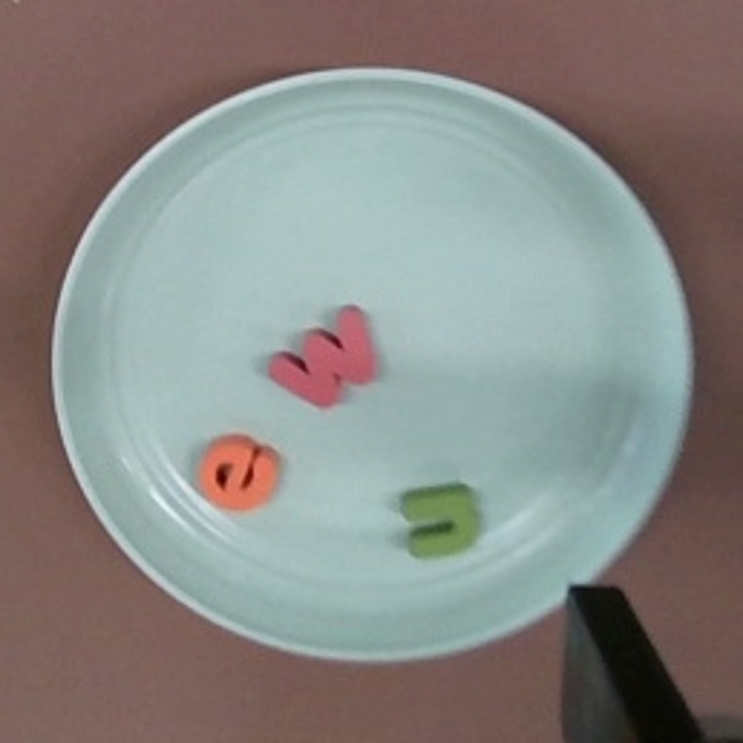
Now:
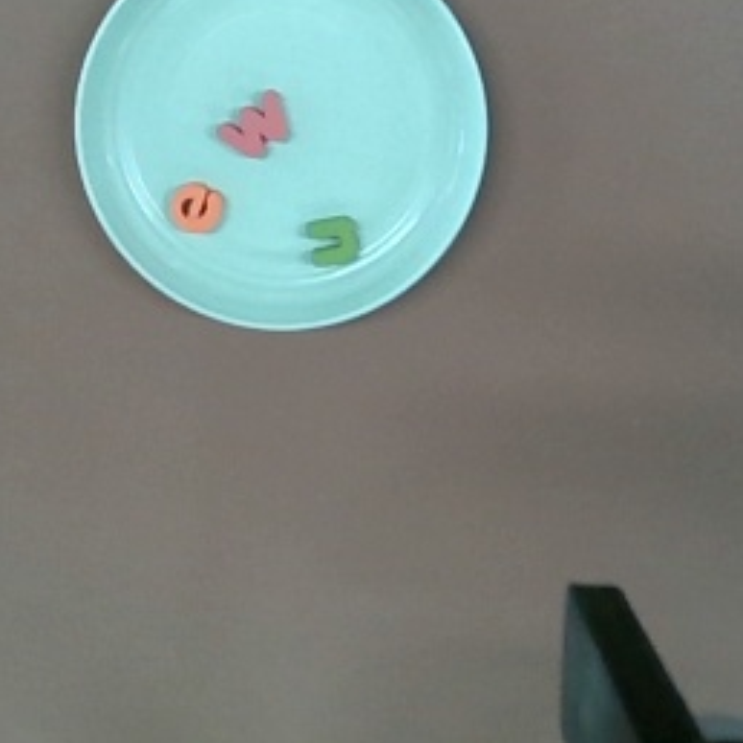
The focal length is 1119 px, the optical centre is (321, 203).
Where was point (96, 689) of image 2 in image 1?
out of view
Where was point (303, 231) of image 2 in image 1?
[397, 505]
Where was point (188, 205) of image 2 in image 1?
[225, 472]
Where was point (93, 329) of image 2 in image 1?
[87, 628]
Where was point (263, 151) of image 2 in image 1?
[336, 392]
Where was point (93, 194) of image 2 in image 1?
[80, 463]
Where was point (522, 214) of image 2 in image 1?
[725, 481]
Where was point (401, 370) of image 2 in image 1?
[535, 690]
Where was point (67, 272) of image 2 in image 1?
[48, 550]
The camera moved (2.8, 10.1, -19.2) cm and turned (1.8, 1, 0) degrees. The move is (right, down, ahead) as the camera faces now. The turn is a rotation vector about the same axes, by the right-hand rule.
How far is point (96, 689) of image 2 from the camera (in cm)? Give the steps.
In image 1: out of view, so can't triangulate
Estimated depth: about 63.6 cm
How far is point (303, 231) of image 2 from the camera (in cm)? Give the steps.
In image 1: (397, 505)
Lens distortion: small
Without the rotation = (397, 505) rotated by (-1.8, -1, 0) degrees = (378, 543)
Shift in y = 543 - 231 = 312 px
Pixels from centre = 543 - 203 = 340 px
Depth = (focal length * move down - pixels from centre * move ahead) / shift = (1119 * 10.1 - 340 * (-19.2)) / 312 = (11301.9 - (-6528)) / 312 = 17829.9 / 312 = 57.1 cm
